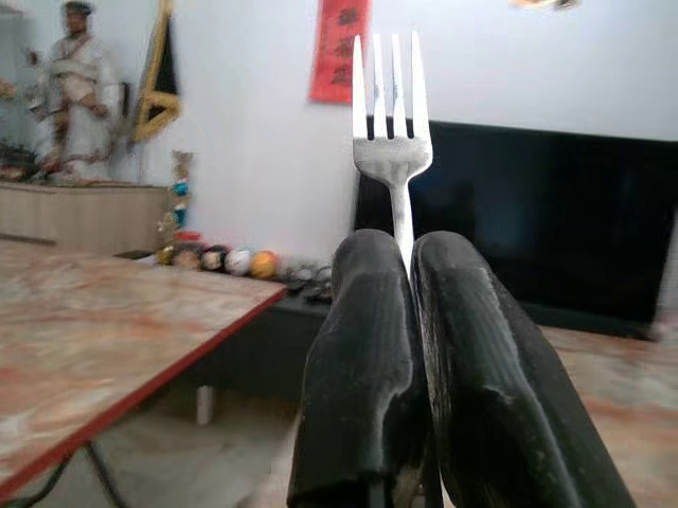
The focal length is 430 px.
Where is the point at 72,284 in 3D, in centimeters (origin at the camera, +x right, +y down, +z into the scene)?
(-54.9, 7.8, 87.7)

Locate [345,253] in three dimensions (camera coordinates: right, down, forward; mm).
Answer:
(2, 2, 93)

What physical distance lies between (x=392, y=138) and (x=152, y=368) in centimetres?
52.1

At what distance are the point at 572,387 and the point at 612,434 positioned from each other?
537 mm

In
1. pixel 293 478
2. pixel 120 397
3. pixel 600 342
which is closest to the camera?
pixel 293 478

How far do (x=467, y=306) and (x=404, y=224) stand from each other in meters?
0.05

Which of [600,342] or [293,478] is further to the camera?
[600,342]

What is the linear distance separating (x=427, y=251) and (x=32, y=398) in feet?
1.73

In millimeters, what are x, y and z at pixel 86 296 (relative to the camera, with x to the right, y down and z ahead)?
(-481, 97, 810)

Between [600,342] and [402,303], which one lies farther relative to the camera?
[600,342]

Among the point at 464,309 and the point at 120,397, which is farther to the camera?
the point at 120,397

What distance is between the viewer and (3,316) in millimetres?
665

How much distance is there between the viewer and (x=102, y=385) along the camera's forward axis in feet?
1.60

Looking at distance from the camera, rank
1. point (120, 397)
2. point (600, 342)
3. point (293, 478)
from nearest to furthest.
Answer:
point (293, 478) < point (120, 397) < point (600, 342)

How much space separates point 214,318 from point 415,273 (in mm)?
727

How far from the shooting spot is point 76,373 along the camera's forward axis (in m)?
0.51

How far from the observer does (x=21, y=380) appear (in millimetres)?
484

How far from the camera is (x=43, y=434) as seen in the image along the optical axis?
0.40 metres

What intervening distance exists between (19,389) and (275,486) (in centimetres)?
32.1

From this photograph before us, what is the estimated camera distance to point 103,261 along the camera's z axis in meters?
1.06

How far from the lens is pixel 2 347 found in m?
0.56

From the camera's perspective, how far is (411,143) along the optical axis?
125mm

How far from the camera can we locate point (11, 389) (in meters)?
0.46
